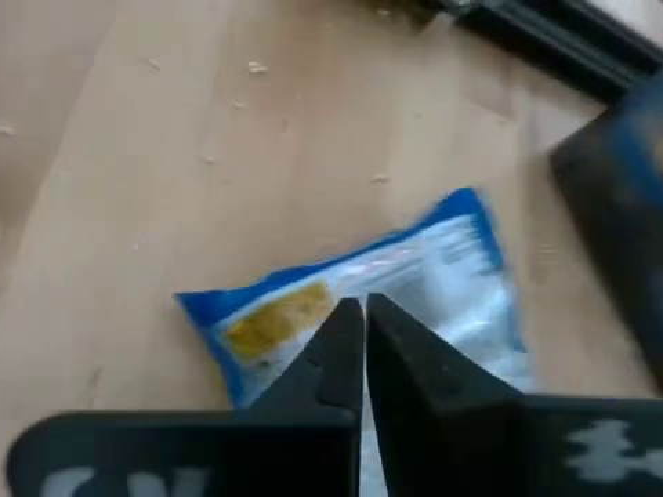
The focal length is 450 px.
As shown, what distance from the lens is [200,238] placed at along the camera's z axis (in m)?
0.167

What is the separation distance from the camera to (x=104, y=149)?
16.0 centimetres

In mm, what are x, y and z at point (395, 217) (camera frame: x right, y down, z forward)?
(30, -15, 215)

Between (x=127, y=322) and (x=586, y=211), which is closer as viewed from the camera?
(x=127, y=322)

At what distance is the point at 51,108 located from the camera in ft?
0.510

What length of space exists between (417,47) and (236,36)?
11.2 cm

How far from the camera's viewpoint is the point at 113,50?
0.173 metres

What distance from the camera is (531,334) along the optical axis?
0.235 meters

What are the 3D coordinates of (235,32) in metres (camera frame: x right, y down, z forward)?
(-0.044, -0.099, 0.203)

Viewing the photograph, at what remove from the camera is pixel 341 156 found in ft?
0.691

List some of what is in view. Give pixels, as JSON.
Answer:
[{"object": "blue-and-white noodle packet", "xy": [395, 271]}]

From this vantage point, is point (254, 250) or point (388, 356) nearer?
point (388, 356)

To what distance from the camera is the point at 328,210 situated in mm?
198

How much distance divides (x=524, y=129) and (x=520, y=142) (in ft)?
0.043

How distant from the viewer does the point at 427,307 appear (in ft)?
0.647

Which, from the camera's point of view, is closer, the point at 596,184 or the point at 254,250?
the point at 254,250

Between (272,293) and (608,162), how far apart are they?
23.0 cm

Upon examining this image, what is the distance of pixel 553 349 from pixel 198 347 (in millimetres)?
185
